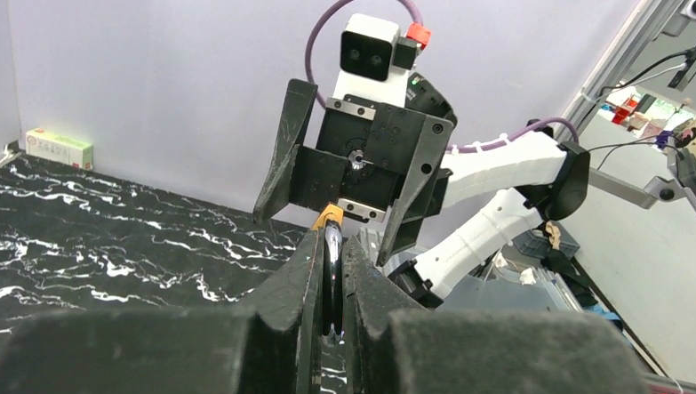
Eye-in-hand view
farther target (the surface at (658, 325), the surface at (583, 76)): the surface at (658, 325)
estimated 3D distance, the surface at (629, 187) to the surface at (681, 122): 90.1 inches
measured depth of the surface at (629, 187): 31.3 inches
